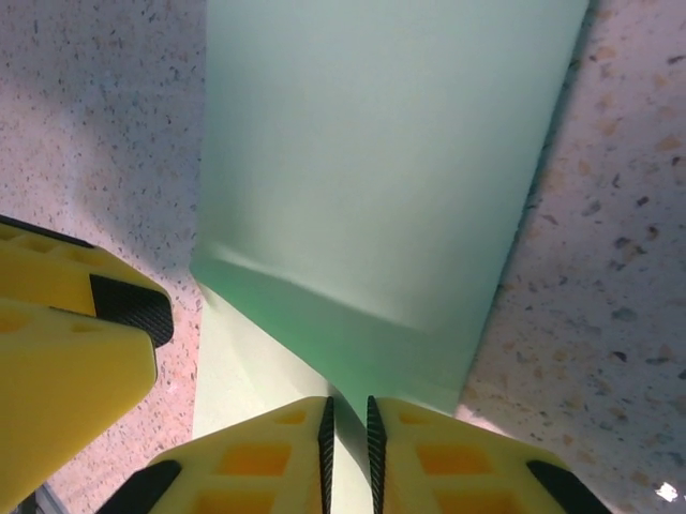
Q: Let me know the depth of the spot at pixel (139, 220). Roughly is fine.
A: 0.17 m
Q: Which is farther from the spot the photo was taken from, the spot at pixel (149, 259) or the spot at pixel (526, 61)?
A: The spot at pixel (149, 259)
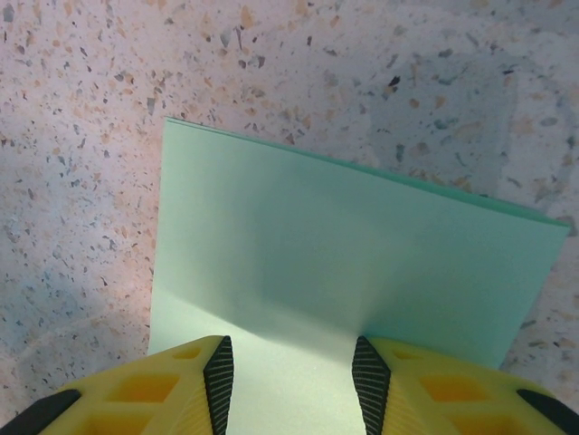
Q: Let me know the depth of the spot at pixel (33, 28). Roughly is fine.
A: 0.10 m
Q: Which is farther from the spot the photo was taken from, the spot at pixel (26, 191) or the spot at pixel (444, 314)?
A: The spot at pixel (26, 191)
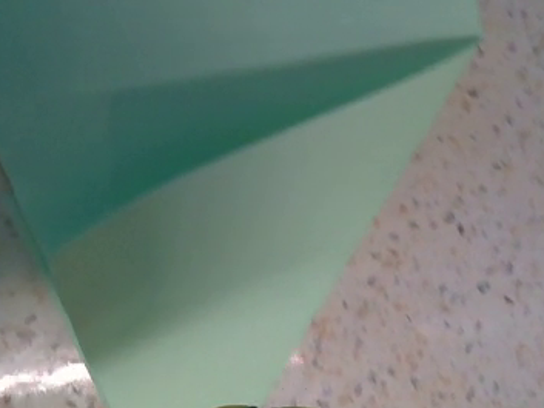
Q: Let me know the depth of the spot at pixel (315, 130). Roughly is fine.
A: 0.13 m
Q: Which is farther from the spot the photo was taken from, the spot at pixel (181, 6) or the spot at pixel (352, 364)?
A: The spot at pixel (352, 364)
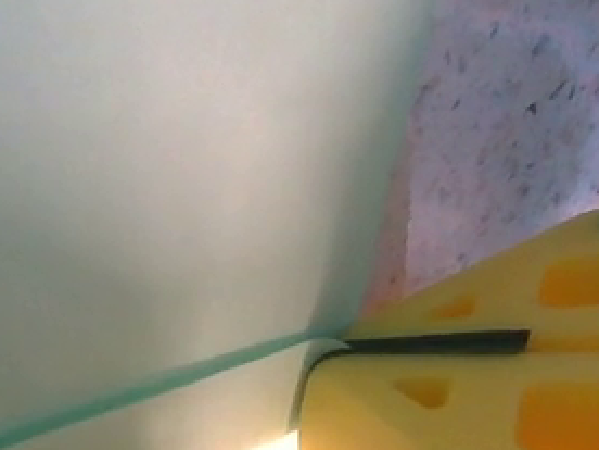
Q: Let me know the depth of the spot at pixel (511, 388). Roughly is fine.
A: 0.08 m
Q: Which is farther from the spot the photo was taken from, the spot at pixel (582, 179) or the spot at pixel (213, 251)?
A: The spot at pixel (582, 179)
